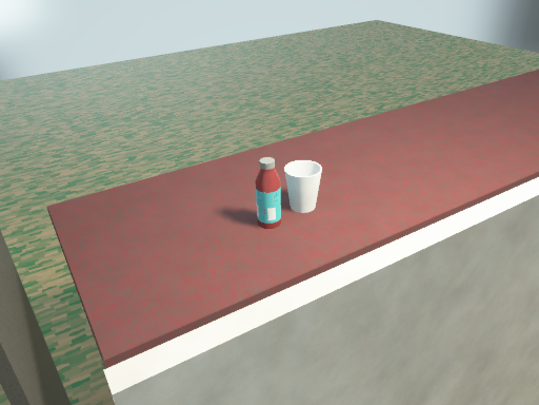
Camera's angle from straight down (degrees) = 59
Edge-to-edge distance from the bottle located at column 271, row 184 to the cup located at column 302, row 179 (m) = 0.033
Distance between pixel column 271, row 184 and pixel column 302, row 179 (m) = 0.083
